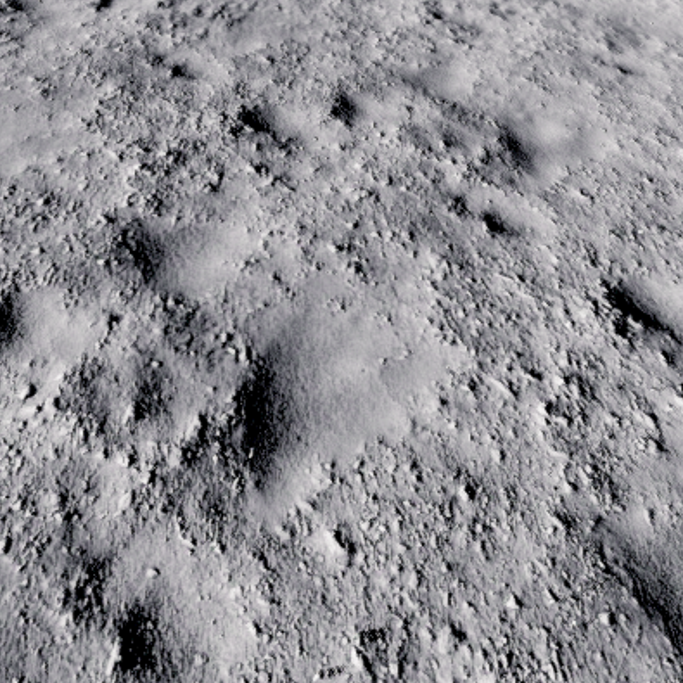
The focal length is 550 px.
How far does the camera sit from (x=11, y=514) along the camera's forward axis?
317cm

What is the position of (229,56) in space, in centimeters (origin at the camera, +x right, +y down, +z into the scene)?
(-139, -356, 661)

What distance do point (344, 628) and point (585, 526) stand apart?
156cm

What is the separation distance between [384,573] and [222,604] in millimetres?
876

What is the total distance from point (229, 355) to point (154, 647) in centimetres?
174

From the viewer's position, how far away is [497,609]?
3.12 meters

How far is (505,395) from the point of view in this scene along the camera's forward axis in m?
3.94

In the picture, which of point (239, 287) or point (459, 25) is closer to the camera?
point (239, 287)

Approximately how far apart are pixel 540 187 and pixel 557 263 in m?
1.07

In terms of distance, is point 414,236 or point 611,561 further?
point 414,236

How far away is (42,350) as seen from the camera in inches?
150

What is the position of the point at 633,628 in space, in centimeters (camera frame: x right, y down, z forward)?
(159, 154, 313)

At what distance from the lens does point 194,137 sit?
5480mm

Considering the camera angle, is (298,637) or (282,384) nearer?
(298,637)

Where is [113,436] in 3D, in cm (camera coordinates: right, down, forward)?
(-140, 57, 349)

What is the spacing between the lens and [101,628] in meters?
2.92

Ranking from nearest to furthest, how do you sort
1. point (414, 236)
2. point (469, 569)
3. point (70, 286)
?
1. point (469, 569)
2. point (70, 286)
3. point (414, 236)

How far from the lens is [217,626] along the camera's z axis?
9.72ft

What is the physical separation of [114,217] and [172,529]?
2.75 meters

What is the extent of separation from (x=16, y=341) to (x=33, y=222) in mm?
1252

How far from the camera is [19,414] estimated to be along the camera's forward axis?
3513 millimetres

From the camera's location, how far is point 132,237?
178 inches

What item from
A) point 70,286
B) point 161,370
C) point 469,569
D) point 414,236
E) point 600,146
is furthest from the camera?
point 600,146
